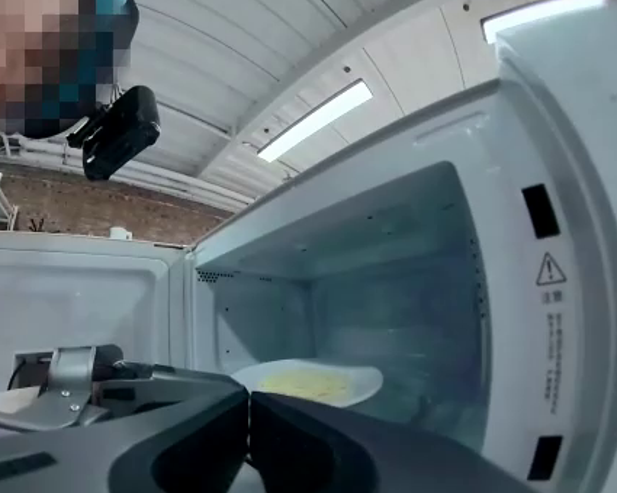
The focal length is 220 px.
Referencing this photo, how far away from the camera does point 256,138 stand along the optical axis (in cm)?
219.6

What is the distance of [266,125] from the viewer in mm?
2066

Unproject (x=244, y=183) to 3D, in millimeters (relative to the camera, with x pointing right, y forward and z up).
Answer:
(-845, 2921, 893)

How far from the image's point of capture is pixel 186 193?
91.99 inches

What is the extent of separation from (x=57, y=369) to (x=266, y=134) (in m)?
2.47

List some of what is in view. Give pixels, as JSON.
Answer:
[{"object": "plate", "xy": [362, 383]}]

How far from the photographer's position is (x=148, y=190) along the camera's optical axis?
210.4 centimetres

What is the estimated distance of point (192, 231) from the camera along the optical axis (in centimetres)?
242.5

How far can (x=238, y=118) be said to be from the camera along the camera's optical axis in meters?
1.94

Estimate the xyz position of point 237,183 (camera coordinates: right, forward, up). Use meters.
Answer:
(-0.939, 2.886, 0.894)

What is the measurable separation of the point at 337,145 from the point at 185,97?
1651 mm

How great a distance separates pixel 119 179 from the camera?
175.5 cm

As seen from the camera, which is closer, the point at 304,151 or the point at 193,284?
the point at 193,284

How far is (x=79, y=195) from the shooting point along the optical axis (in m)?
1.47

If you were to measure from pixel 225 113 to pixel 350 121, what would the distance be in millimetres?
1216

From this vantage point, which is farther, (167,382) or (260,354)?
(260,354)

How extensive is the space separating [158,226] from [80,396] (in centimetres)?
258.5

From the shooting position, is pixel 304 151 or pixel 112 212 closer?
pixel 112 212
